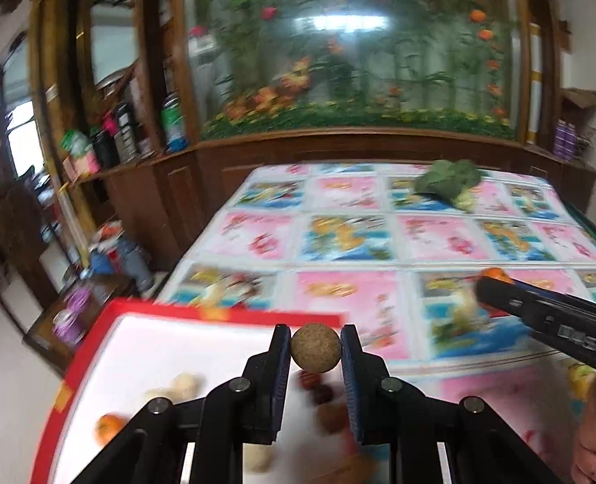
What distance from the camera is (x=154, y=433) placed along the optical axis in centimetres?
5.5

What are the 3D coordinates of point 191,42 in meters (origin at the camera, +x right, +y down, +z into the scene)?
(-0.573, -1.053, 1.083)

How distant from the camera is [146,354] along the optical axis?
0.230m

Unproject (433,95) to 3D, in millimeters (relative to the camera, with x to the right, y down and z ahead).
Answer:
(669, -760, 1133)

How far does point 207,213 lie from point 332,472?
1.536 metres

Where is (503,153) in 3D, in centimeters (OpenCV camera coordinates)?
(106.5, -49.2, 109.7)

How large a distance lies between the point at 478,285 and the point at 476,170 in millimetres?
382

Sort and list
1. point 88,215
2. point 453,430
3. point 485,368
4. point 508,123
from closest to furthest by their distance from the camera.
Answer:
point 453,430 → point 485,368 → point 508,123 → point 88,215

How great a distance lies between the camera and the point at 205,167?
4.567 feet

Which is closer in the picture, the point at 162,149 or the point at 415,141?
the point at 415,141

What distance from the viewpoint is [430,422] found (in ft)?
0.192

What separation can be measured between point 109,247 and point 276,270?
1543 mm

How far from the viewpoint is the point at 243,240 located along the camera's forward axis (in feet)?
1.340

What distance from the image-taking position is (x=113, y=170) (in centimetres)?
127.2

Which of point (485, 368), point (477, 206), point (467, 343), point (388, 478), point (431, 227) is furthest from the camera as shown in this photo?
point (477, 206)

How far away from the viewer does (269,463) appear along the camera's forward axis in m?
0.144

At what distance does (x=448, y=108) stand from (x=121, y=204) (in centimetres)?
189.6

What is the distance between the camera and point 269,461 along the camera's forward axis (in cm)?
14.4

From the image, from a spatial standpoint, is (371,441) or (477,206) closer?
(371,441)

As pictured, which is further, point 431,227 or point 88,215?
point 88,215

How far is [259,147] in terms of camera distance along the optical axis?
4.256 ft

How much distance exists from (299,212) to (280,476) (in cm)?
39.7

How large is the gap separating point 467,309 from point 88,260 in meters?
2.129
